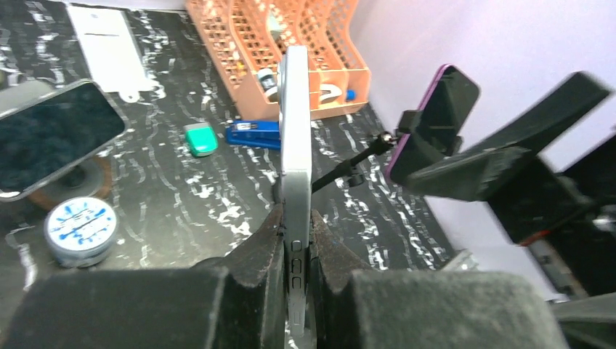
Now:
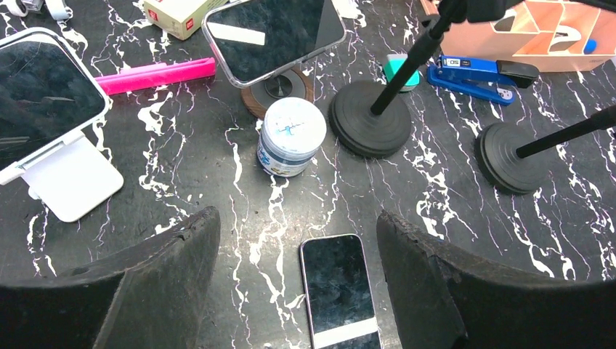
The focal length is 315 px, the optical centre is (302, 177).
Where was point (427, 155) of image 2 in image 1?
[231, 210]
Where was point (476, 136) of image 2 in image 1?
[273, 183]
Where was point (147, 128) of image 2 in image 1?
out of view
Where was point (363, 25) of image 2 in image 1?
[161, 96]
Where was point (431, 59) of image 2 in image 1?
[229, 121]
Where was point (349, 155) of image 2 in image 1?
[155, 227]
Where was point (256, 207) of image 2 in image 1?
hidden
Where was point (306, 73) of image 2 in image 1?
[104, 153]
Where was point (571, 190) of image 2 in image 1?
[346, 211]
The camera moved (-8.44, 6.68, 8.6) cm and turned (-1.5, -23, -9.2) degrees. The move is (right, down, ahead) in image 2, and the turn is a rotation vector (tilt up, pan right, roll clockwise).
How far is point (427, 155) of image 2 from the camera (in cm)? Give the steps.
Match in image 1: (231, 210)
Lens distortion: small
With the camera's turn undone = (231, 210) rotated by (1.5, 23, 9.2) degrees = (355, 200)
Parallax in x = 355 - 427 = -72 px
Pixels from centre = 355 - 302 = 53 px
Depth = (focal length * move right - pixels from centre * move ahead) / parallax = (315 * (-8.44) - 53 * 8.6) / (-72) = (-2658.6 - 455.8) / (-72) = -3114.4 / (-72) = 43.3 cm
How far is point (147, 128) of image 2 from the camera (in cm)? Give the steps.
Match in image 1: out of view, so can't triangulate
Depth by eye: about 35.1 cm
